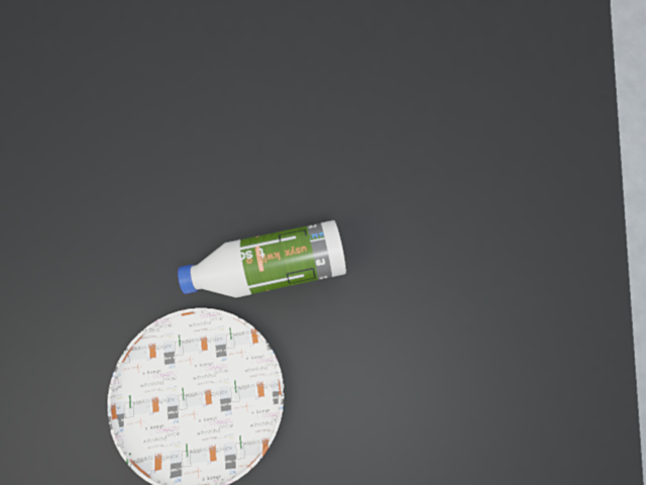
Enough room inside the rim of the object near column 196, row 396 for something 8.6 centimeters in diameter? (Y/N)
Y
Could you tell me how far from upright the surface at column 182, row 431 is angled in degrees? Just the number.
90
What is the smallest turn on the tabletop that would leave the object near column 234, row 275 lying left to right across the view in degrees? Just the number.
12
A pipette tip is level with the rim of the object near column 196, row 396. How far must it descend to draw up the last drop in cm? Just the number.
1.3
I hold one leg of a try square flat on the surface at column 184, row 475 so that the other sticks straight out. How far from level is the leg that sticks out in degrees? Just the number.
70
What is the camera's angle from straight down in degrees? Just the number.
12
